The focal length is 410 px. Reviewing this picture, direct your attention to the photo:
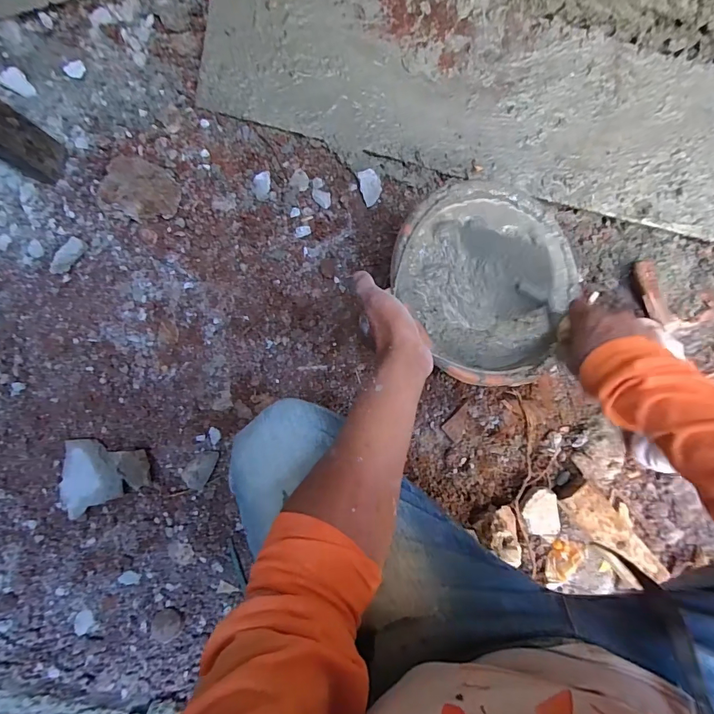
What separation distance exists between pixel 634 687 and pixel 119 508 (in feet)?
2.129

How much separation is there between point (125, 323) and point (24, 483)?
283 mm

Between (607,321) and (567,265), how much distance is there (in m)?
0.177

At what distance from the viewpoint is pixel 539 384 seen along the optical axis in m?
0.705

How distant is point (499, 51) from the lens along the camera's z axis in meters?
0.632

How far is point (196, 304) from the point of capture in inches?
24.78

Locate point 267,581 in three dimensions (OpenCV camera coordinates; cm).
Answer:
(-6.2, 15.4, 27.9)

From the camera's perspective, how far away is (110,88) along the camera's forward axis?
2.054ft

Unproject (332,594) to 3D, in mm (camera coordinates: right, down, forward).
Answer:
(-17, 164, 281)

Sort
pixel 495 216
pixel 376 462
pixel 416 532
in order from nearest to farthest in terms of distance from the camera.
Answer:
pixel 376 462, pixel 416 532, pixel 495 216

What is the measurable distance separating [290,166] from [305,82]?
4.89 inches

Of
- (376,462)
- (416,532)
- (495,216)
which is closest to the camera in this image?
(376,462)

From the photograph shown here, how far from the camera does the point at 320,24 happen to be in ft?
2.007

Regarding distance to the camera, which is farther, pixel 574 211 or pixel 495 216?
pixel 574 211

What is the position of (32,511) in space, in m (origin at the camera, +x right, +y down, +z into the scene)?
(-0.484, 0.230, 0.606)

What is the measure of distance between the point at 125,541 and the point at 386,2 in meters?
0.904

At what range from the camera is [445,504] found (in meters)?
0.664

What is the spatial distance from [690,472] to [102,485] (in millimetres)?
696

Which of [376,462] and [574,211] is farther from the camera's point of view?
[574,211]

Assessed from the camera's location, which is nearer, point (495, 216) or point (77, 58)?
point (495, 216)

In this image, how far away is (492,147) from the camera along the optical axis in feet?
2.137

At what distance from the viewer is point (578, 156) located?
2.174 feet

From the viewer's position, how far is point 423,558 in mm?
365
